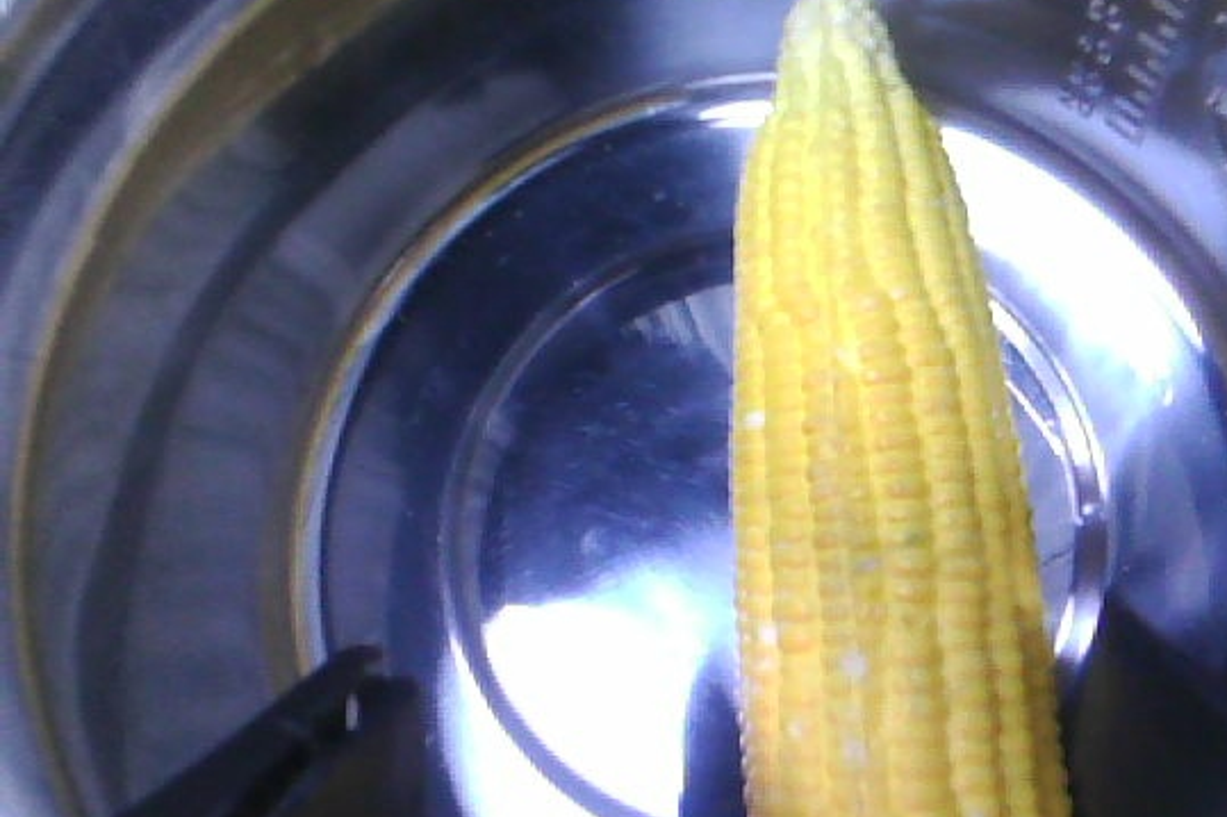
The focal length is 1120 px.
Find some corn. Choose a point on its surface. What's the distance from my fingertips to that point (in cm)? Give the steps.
Where the fingertips would meet: at (749, 720), depth ≈ 11.7 cm
Corn: at (902, 758), depth ≈ 11.9 cm
Ahead = object depth − fingertip depth = 11.9 − 11.7 = 0.2 cm
Right of the fingertips ≈ 1.6 cm
Down from the fingertips ≈ 0.5 cm
Total distance = √(ahead² + right² + down²) = √(0.2² + 1.6² + 0.5²) = 1.7 cm
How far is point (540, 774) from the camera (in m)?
0.20
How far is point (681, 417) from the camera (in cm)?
22.2
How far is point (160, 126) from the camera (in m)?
0.16
